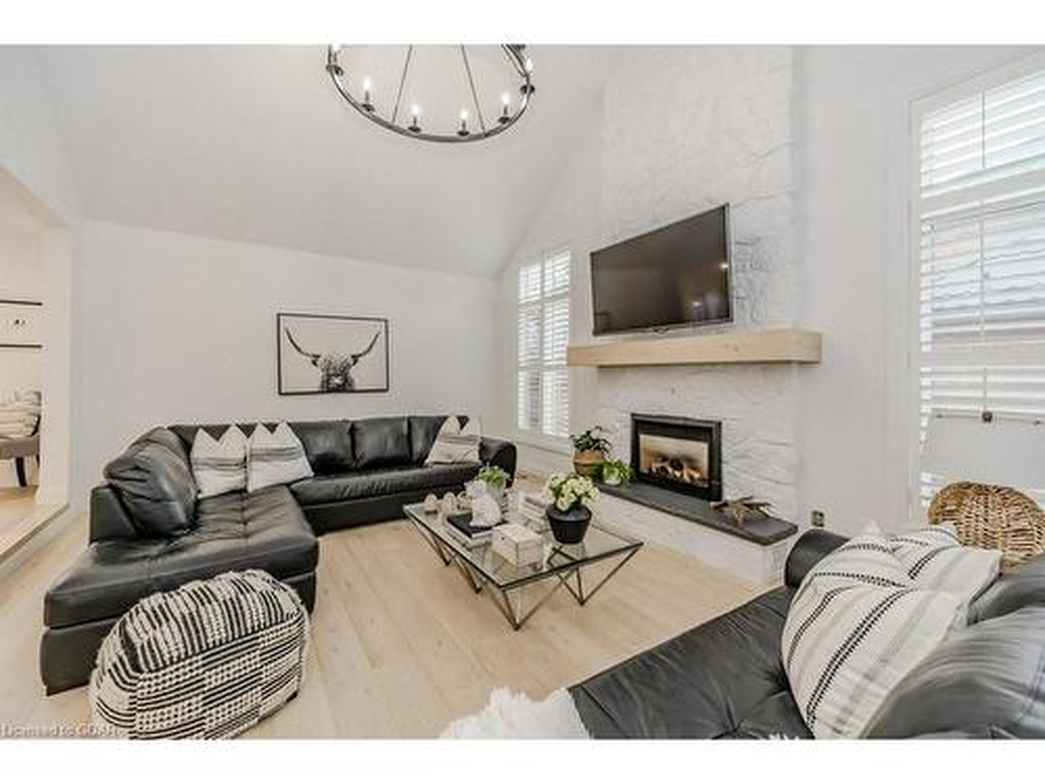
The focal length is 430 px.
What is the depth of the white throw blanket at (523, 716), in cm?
81.6
